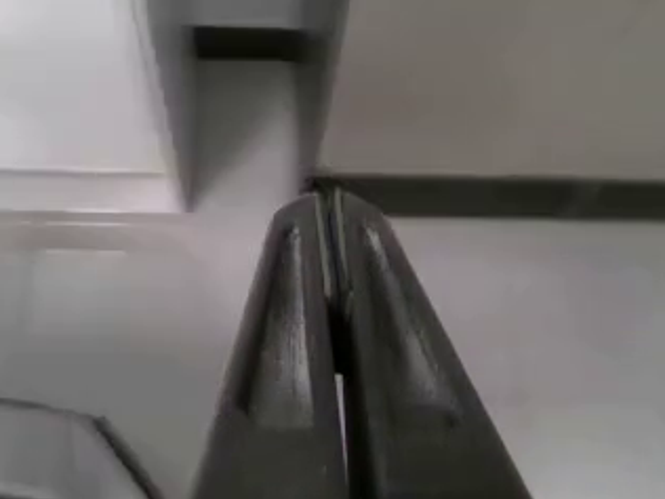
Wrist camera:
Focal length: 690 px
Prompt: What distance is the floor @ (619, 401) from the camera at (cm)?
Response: 119.5

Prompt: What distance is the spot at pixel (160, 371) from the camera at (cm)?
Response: 105.5

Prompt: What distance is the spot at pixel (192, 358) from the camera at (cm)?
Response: 106.5

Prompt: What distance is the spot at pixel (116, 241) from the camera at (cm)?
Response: 106.4

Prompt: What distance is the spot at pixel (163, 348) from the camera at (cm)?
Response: 106.0

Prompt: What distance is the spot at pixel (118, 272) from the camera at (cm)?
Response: 105.8

